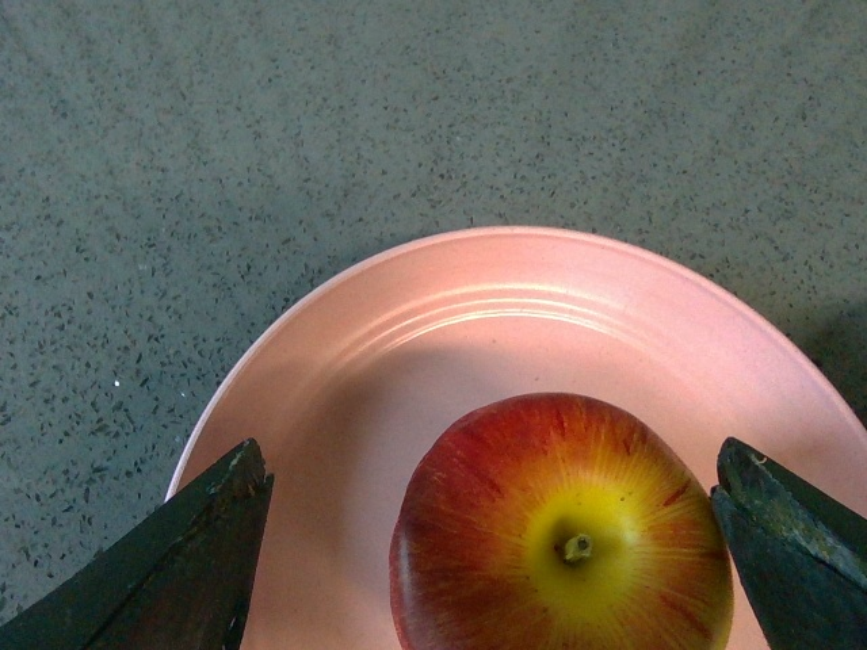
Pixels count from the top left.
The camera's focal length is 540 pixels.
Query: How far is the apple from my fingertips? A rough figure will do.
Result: 2 cm, roughly.
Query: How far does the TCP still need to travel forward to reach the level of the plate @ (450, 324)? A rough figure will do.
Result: 8 cm ahead.
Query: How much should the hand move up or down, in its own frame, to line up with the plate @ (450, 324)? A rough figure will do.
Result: Shift 2 cm down.
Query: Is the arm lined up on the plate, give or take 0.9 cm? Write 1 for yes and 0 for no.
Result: 0
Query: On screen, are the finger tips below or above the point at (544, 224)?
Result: In the photo, the finger tips are below the point at (544, 224).
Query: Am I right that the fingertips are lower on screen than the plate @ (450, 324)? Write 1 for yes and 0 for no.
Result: 1.
